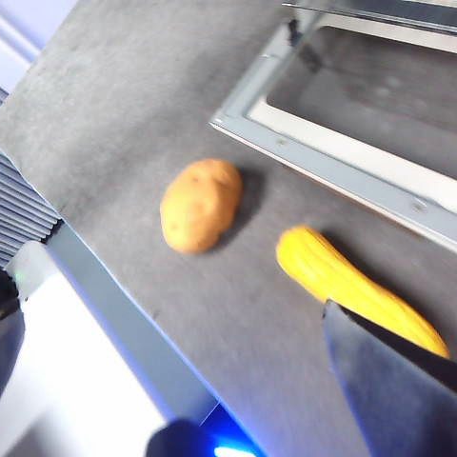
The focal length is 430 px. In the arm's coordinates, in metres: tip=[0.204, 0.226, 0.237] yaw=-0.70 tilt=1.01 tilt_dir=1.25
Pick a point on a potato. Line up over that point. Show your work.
Potato: at (201, 204)
Going straight down, the gripper lands at: (332, 408)
Gap right in the image: about -0.069 m
Gap up in the image: about 0.161 m
Image right, in the arm's axes = (cos(yaw), sin(yaw)) = (cos(-0.70), sin(-0.70)) = (0.765, -0.644)
Image up, in the arm's axes = (-sin(yaw), cos(yaw)) = (0.644, 0.765)
Move = gap right * image right + gap up * image up = -0.069 * (0.765, -0.644) + 0.161 * (0.644, 0.765) = (0.051, 0.168) m
Target = tip + move = (0.204, 0.226) + (0.051, 0.168) = (0.255, 0.394) m
Length of the move = sqrt(0.051^2 + 0.168^2) = 0.176 m
Lined up already (within 0.02 m)? 0.176 >= 0.02, so no
